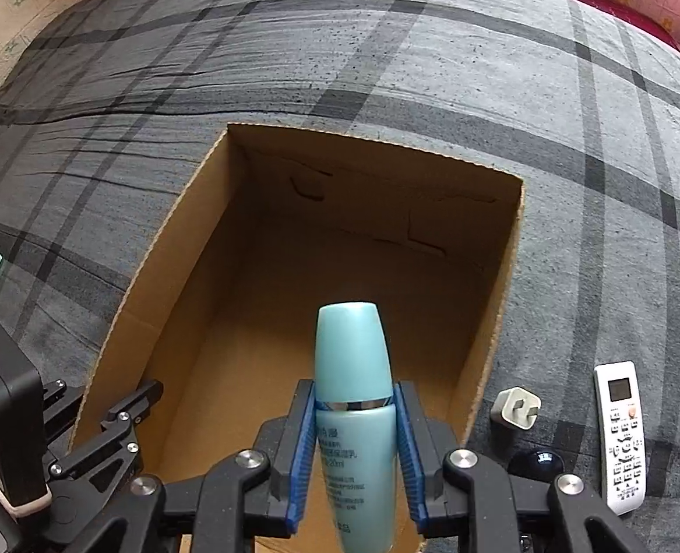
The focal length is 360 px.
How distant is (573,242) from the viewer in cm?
29.4

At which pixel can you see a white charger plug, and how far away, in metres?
(518, 407), 0.223 metres

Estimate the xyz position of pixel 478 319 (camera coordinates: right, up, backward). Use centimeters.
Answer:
(10.4, -3.1, -25.4)

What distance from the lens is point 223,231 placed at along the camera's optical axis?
28.2 cm

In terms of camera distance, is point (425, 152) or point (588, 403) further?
point (588, 403)

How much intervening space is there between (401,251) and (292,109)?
23.6cm

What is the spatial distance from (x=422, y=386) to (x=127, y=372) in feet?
0.708

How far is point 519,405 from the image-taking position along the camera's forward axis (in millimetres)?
223

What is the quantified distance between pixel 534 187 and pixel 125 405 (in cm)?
40.7

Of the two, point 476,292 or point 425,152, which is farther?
point 476,292

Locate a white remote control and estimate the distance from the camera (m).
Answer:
(621,445), 0.201 m

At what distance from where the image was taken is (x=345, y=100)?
399 mm

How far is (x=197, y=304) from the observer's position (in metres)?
0.276

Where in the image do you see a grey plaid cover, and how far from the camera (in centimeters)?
[422,69], 41.3 centimeters

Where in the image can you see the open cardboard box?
[492,302]

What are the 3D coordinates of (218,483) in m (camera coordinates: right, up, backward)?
(-0.028, -0.047, -0.069)

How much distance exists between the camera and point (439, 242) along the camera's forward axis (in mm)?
284

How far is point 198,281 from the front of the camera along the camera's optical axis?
27.1 centimetres

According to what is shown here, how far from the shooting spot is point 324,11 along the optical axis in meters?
0.509

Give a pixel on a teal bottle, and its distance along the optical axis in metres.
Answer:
(355, 419), 0.102 metres

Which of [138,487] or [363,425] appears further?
[363,425]

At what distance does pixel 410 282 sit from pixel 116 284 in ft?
1.013
